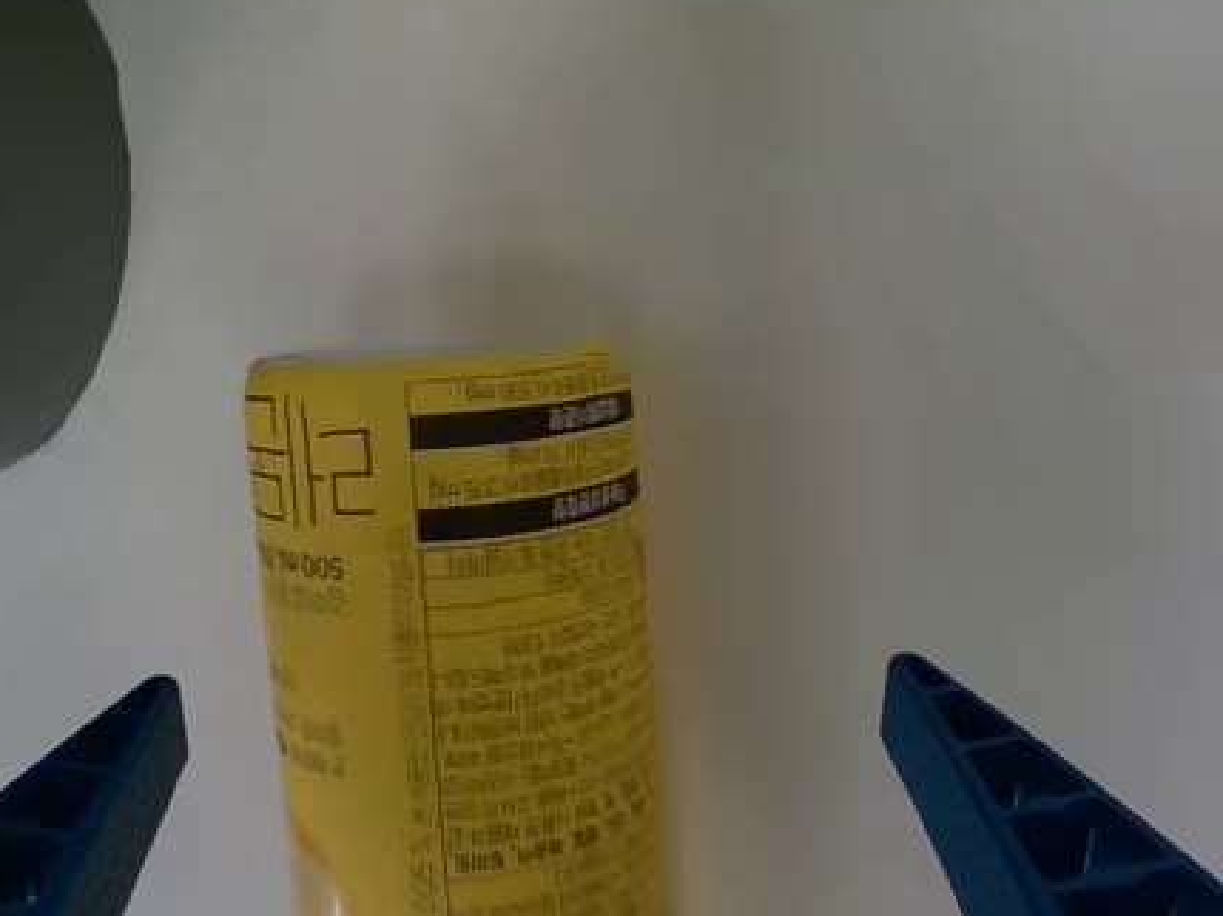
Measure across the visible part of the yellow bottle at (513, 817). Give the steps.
Real span ≈ 5.8 cm
Opposite edges: (292, 833), (658, 807)
Span in the image = sqrt((658 - 292)^2 + (833 - 807)^2) = 367 px
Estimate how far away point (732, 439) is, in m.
0.20
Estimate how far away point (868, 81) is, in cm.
18.3
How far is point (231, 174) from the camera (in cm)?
25.0
